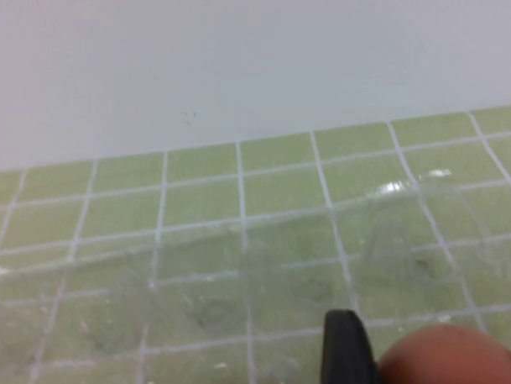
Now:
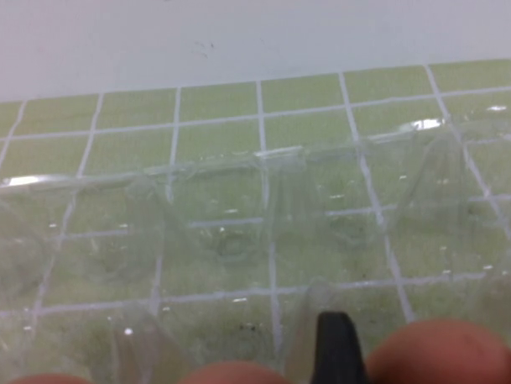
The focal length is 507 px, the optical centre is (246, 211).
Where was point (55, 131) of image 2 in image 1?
[54, 197]
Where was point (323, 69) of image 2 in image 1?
[295, 127]
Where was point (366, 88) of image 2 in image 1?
[334, 144]
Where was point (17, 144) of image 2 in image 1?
[19, 210]
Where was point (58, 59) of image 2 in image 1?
[54, 131]
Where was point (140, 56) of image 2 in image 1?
[129, 125]
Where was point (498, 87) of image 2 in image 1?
[454, 139]
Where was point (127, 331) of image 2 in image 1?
out of view
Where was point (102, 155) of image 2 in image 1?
[96, 217]
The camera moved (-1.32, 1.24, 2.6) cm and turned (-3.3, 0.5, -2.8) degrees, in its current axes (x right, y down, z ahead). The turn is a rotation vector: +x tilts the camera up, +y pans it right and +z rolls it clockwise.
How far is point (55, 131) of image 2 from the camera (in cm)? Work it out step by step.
Match in image 1: (54, 197)
Lens distortion: small
Without the rotation = (54, 197) rotated by (3.3, -0.5, 2.8) degrees = (50, 158)
Disparity in y = 158 - 131 = 27 px
Pixels from centre = 158 - 211 = -53 px
Depth = (focal length · move down - pixels from centre · move ahead) / disparity = (507 · 1.24 - (-53) · 2.6) / 27 = (628.68 - (-137.8)) / 27 = 766.48 / 27 = 28.4 cm
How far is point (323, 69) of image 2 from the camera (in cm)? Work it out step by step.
Match in image 1: (295, 127)
Lens distortion: small
Without the rotation = (295, 127) rotated by (3.3, -0.5, 2.8) degrees = (296, 99)
Disparity in y = 99 - 69 = 30 px
Pixels from centre = 99 - 211 = -112 px
Depth = (focal length · move down - pixels from centre · move ahead) / disparity = (507 · 1.24 - (-112) · 2.6) / 30 = (628.68 - (-291.2)) / 30 = 919.88 / 30 = 30.7 cm
